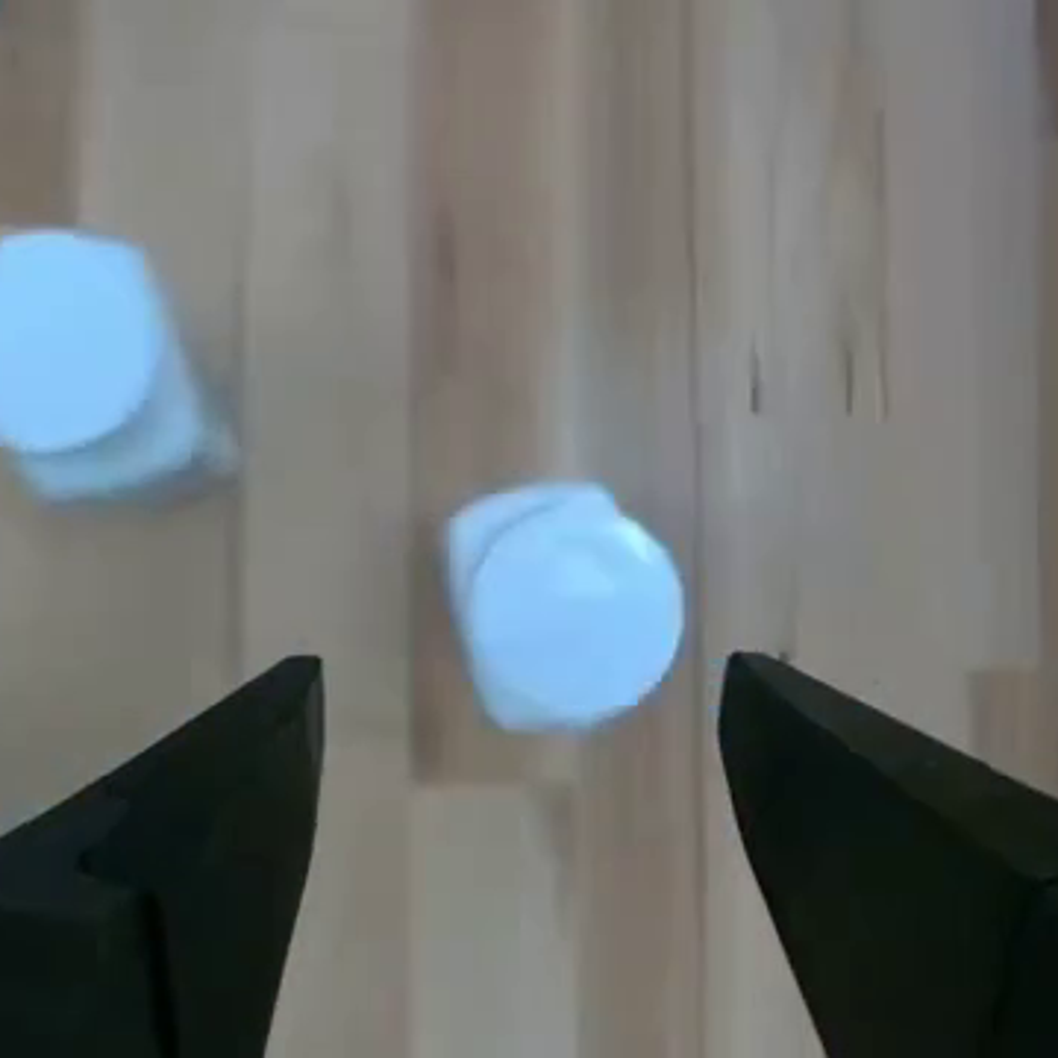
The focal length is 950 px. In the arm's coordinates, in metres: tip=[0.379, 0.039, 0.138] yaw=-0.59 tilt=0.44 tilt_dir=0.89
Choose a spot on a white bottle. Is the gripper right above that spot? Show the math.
White bottle: pixel (559, 571)
Where the gripper would land: (483, 668)
Gap right in the image ≈ 0.014 m
Gap up in the image ≈ 0.018 m
Image right, in the arm's axes = (cos(yaw), sin(yaw)) = (cos(-0.59), sin(-0.59)) = (0.831, -0.556)
Image up, in the arm's axes = (-sin(yaw), cos(yaw)) = (0.556, 0.831)
Move = gap right · image right + gap up · image up = 0.014 · (0.831, -0.556) + 0.018 · (0.556, 0.831) = (0.022, 0.007) m
New position = tip + move = (0.379, 0.039) + (0.022, 0.007) = (0.401, 0.046) m
Length of the move = √(0.022² + 0.007²) = 0.023 m
Lined up (within 0.02 m)? 0.023 ≥ 0.02, so no
